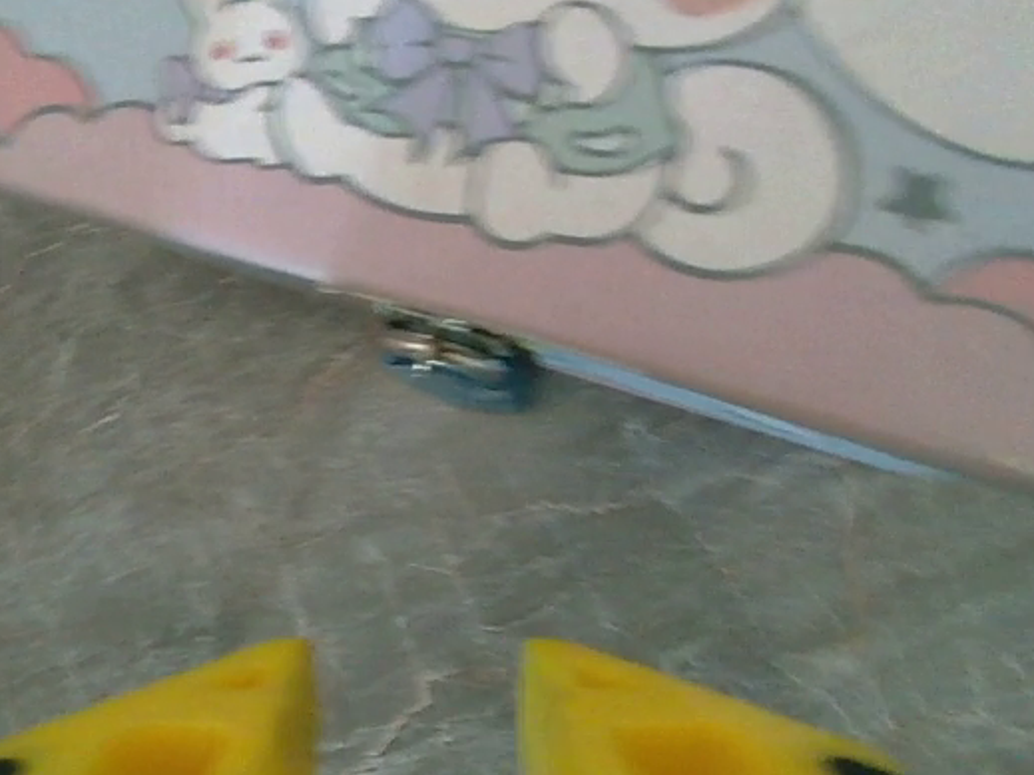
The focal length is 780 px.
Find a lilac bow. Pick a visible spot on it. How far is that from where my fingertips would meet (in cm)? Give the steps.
Where the fingertips would meet: at (421, 674), depth ≈ 9.3 cm
Lilac bow: at (453, 78), depth ≈ 8.2 cm
Ahead = object depth − fingertip depth = 8.2 − 9.3 = -1.1 cm
Right of the fingertips ≈ 0.3 cm
Down from the fingertips ≈ -6.7 cm
Total distance = √(ahead² + right² + down²) = √((-1.1)² + 0.3² + (-6.7)²) = 6.8 cm
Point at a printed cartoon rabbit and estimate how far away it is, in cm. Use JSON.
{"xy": [218, 88], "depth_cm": 8.9}
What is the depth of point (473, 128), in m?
0.081
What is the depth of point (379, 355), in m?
0.161
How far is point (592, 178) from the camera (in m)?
0.077
